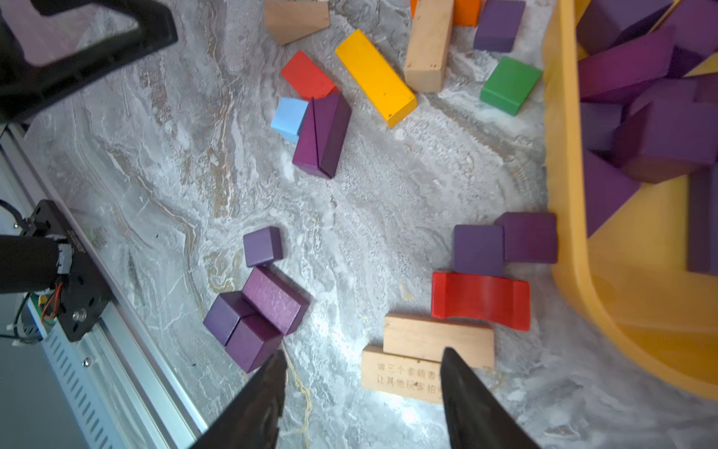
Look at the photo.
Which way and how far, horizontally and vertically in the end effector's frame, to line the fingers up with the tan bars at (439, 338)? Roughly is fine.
Right 6 cm, down 6 cm.
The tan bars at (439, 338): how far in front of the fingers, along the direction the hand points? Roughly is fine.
Around 6 cm.
